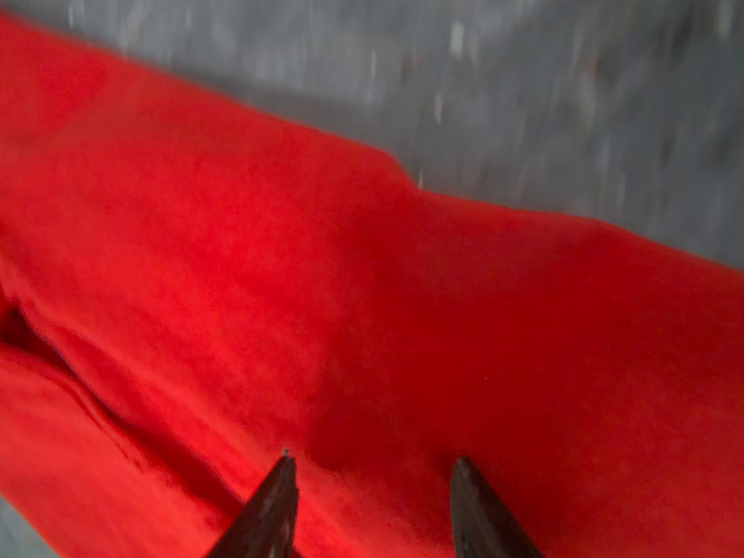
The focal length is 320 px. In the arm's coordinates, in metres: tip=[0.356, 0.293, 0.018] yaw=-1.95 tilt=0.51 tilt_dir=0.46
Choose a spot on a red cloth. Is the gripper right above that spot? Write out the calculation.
Red cloth: at (215, 296)
Spot straight below the gripper: (378, 463)
Error right in the image ≈ -0.062 m
Error up in the image ≈ 0.044 m
Image right, in the arm's axes = (cos(yaw), sin(yaw)) = (cos(-1.95), sin(-1.95)) = (-0.370, -0.929)
Image up, in the arm's axes = (-sin(yaw), cos(yaw)) = (0.929, -0.370)
Move = error right * image right + error up * image up = -0.062 * (-0.370, -0.929) + 0.044 * (0.929, -0.370) = (0.064, 0.041) m
Target = tip + move = (0.356, 0.293) + (0.064, 0.041) = (0.420, 0.334) m
Length of the move = sqrt(0.064^2 + 0.041^2) = 0.076 m
Lined up (within 0.02 m)? 0.076 >= 0.02, so no
